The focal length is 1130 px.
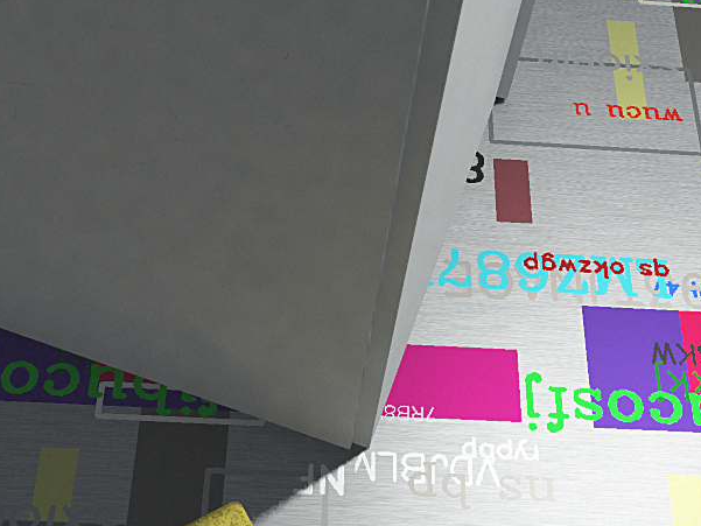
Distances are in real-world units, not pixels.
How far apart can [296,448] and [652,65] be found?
0.298 m

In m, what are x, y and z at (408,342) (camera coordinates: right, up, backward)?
(0.027, -0.037, -0.522)

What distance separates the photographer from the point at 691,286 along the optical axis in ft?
1.799

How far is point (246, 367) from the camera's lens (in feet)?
1.506

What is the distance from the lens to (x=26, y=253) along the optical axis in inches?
17.37

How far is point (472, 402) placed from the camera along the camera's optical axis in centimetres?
50.8

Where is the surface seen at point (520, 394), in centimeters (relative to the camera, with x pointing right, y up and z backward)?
(7.7, -6.0, -51.1)

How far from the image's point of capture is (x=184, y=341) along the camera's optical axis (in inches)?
18.02

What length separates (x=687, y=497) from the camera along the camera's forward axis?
49.1 cm

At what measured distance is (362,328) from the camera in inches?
15.75

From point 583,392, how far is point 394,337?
0.134 meters

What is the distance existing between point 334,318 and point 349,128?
0.107 metres

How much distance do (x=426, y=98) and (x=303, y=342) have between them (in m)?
0.152

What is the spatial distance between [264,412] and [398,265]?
0.490 ft

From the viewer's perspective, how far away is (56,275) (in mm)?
448

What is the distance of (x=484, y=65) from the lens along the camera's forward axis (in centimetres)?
42.0

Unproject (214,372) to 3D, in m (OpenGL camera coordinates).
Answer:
(-0.057, -0.046, -0.473)
